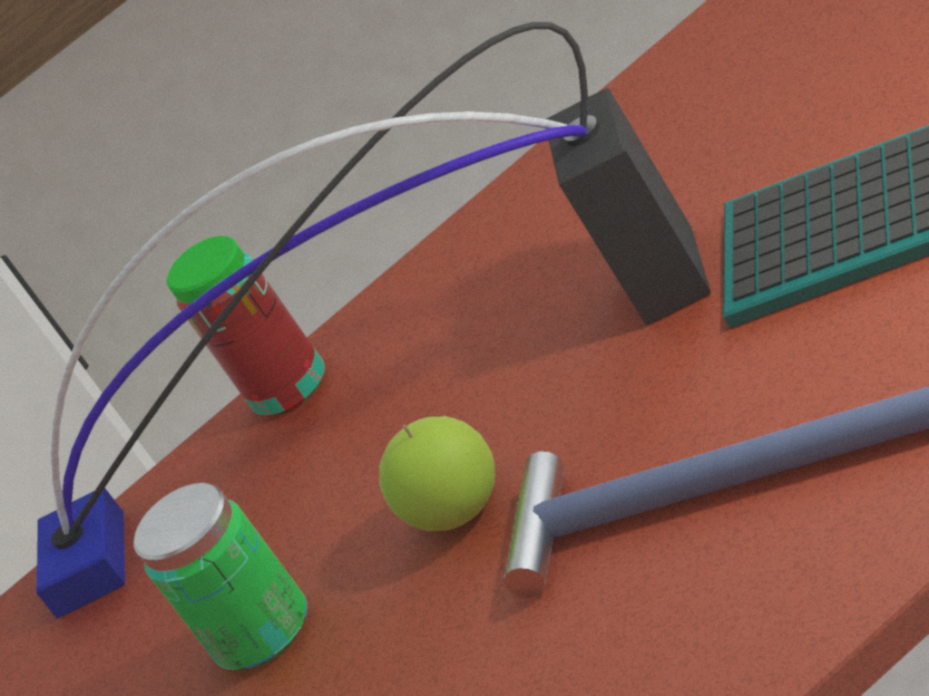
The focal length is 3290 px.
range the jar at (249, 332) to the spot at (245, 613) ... 27cm
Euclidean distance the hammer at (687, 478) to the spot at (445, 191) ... 235cm
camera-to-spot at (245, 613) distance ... 216cm
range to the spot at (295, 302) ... 438cm
